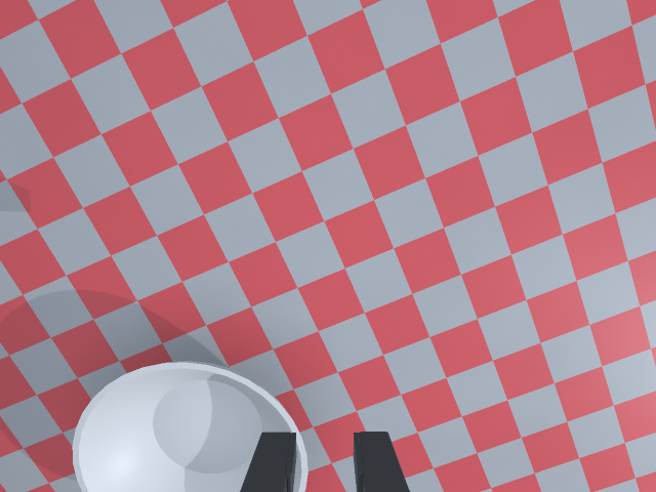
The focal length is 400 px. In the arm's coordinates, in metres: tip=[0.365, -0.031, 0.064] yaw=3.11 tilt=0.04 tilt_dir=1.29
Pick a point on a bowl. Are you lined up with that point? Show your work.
Bowl: pixel (177, 431)
Where the gripper would land: (326, 329)
Error right in the image ~ -0.081 m
Error up in the image ~ -0.060 m
Image right, in the arm's axes = (cos(yaw), sin(yaw)) = (cos(3.11), sin(3.11)) = (-1.000, 0.032)
Image up, in the arm's axes = (-sin(yaw), cos(yaw)) = (-0.032, -1.000)
Move = error right * image right + error up * image up = -0.081 * (-1.000, 0.032) + (-0.060) * (-0.032, -1.000) = (0.083, 0.057) m
Target = tip + move = (0.365, -0.031) + (0.083, 0.057) = (0.448, 0.026) m
Length of the move = sqrt(0.083**2 + 0.057**2) = 0.101 m
Lined up (within 0.02 m)? 0.101 >= 0.02, so no
